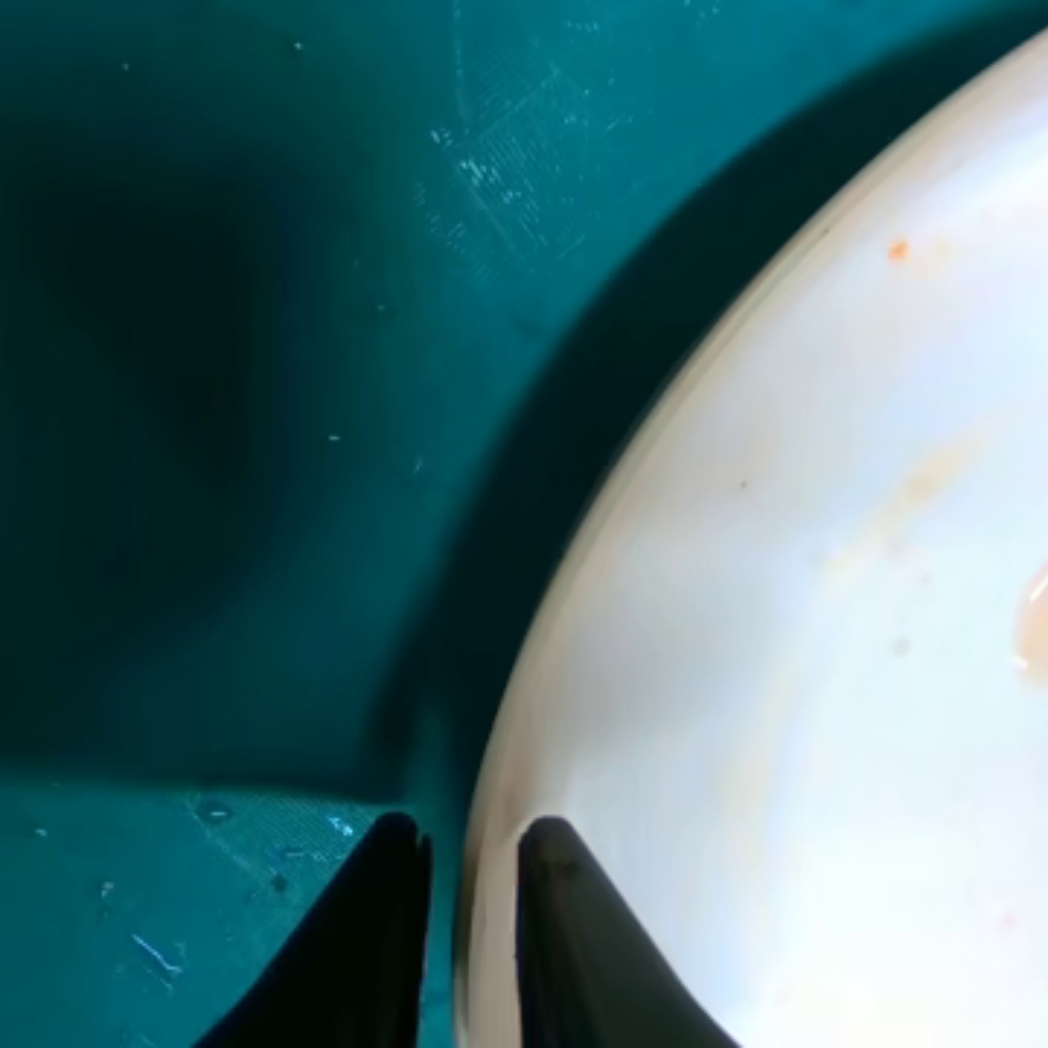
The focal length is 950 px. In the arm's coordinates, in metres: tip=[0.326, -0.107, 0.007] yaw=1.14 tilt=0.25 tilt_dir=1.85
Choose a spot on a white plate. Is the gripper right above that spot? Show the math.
White plate: pixel (944, 845)
Going straight down, the gripper lands at: (448, 807)
Gap right in the picture ≈ 0.061 m
Gap up in the picture ≈ -0.011 m
Picture right, in the arm's axes = (cos(yaw), sin(yaw)) = (cos(1.14), sin(1.14)) = (0.418, 0.909)
Picture up, in the arm's axes = (-sin(yaw), cos(yaw)) = (-0.909, 0.418)
Move = gap right · picture right + gap up · picture up = 0.061 · (0.418, 0.909) + (-0.011) · (-0.909, 0.418) = (0.035, 0.051) m
Goal = tip + move = (0.326, -0.107) + (0.035, 0.051) = (0.361, -0.056) m
Distance to move = √(0.035² + 0.051²) = 0.062 m
Lined up (within 0.02 m)? 0.062 ≥ 0.02, so no
